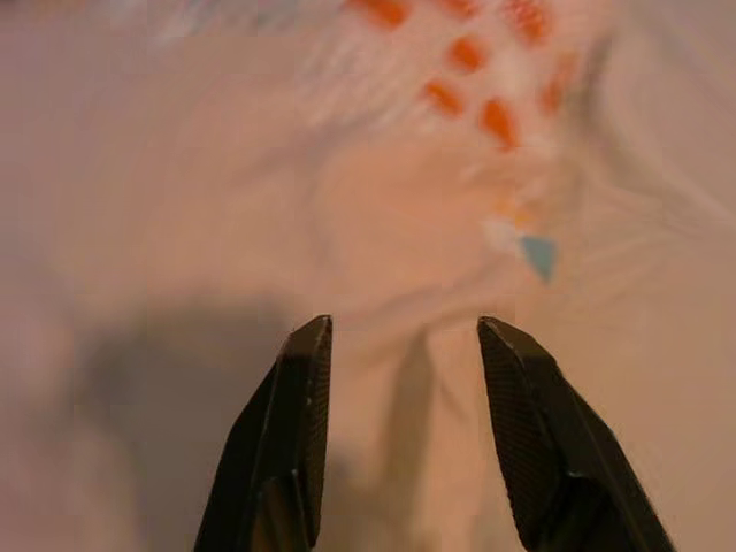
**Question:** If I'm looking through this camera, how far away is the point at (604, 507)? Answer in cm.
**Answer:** 6.8

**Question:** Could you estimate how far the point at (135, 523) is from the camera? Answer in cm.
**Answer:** 13.1

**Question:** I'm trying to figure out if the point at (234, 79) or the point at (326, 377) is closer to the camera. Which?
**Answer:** point at (326, 377)

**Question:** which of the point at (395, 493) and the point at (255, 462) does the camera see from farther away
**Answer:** point at (395, 493)

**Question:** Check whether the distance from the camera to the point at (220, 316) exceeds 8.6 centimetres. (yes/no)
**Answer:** yes

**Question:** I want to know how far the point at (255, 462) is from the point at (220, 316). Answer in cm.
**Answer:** 8.2

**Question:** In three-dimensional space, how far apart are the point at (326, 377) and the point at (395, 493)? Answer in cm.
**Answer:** 7.3

